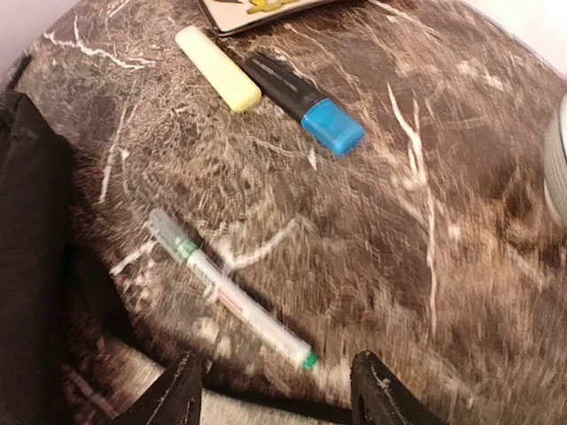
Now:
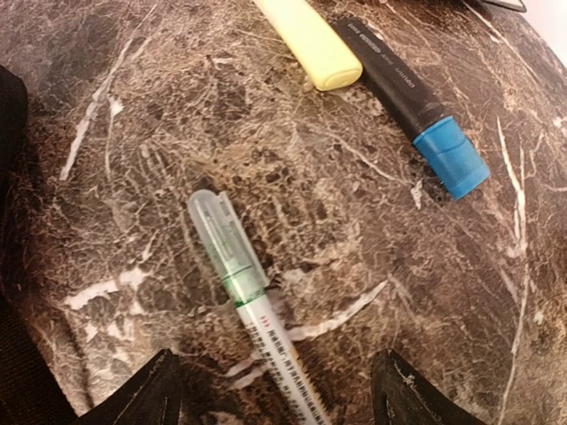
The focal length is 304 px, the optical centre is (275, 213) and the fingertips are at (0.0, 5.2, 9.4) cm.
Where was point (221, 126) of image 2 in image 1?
[185, 150]
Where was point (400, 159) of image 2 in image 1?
[298, 139]
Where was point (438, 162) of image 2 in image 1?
[318, 132]
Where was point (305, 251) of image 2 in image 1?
[239, 209]
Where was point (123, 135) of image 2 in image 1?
[132, 169]
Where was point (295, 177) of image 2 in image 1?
[230, 168]
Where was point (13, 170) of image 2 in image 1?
[70, 205]
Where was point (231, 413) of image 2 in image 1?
[210, 316]
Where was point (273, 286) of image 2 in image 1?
[224, 233]
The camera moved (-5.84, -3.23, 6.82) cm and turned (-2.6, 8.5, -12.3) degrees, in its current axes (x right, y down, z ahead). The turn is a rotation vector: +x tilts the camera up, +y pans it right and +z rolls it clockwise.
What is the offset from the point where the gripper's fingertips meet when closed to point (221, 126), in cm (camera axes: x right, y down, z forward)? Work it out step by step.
Match in image 1: (185, 150)
Lens distortion: small
With the camera's turn undone = (185, 150) rotated by (2.6, -8.5, 12.3) degrees = (151, 108)
Disparity in x = 151 - 221 = -70 px
Pixels from centre = 151 - 275 = -124 px
Depth = (focal length · move right - pixels from centre · move ahead) / disparity = (304 · (-5.84) - (-124) · 6.82) / (-70) = (-1775.36 - (-845.68)) / (-70) = -929.68 / (-70) = 13.3 cm
Right of the camera ≈ -2.5 cm
Down from the camera ≈ -4.0 cm
Offset = (right, down, depth) - fingertips = (-2.5, -4.0, 13.3) - (0.0, 5.2, 9.4) = (-2.5, -9.2, 3.9) cm
Would closing now pinch that exact spot? no
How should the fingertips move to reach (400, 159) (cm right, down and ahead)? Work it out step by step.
Match in image 1: (298, 139)
Lens distortion: small
With the camera's turn undone = (298, 139) rotated by (2.6, -8.5, 12.3) degrees = (270, 126)
Disparity in x = 270 - 400 = -130 px
Pixels from centre = 270 - 275 = -5 px
Depth = (focal length · move right - pixels from centre · move ahead) / disparity = (304 · (-5.84) - (-5) · 6.82) / (-130) = (-1775.36 - (-34.1)) / (-130) = -1741.26 / (-130) = 13.4 cm
Right of the camera ≈ 5.9 cm
Down from the camera ≈ -2.5 cm
Offset = (right, down, depth) - fingertips = (5.9, -2.5, 13.4) - (0.0, 5.2, 9.4) = (5.9, -7.7, 4.0) cm
Would closing now pinch that exact spot? no
